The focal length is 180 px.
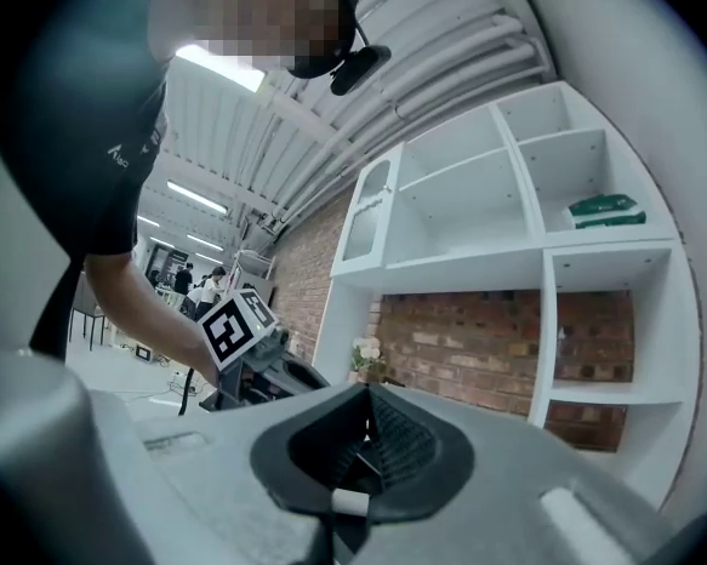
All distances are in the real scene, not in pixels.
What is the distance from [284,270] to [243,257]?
1298mm

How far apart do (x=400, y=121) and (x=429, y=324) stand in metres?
1.51

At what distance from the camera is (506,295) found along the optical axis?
50.6 centimetres

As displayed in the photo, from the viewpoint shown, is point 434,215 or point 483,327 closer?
point 483,327

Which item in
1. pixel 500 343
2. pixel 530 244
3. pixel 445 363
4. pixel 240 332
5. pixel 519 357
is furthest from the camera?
pixel 445 363

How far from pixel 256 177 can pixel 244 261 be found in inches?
63.41

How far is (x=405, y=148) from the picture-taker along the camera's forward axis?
716 millimetres

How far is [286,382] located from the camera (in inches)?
7.42

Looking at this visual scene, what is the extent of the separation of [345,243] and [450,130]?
2.231 ft

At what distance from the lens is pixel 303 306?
5.709ft

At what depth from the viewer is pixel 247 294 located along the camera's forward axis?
0.735 feet

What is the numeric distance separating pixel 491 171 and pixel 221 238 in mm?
6370

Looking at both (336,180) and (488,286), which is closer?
(488,286)

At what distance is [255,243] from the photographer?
445.5 cm

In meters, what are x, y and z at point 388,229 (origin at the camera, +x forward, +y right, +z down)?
(0.592, 0.116, -0.177)

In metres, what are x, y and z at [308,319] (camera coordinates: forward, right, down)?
(1.577, -0.397, 0.323)

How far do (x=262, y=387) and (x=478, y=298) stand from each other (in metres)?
0.69

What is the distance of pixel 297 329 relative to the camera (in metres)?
1.69

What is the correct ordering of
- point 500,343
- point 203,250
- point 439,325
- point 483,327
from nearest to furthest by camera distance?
point 500,343 → point 483,327 → point 439,325 → point 203,250

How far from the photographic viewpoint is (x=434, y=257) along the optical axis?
16.87 inches

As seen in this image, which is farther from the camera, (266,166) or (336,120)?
(266,166)

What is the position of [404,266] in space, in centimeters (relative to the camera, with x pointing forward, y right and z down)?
(50.1, 14.3, -4.7)

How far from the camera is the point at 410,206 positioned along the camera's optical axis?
0.69m
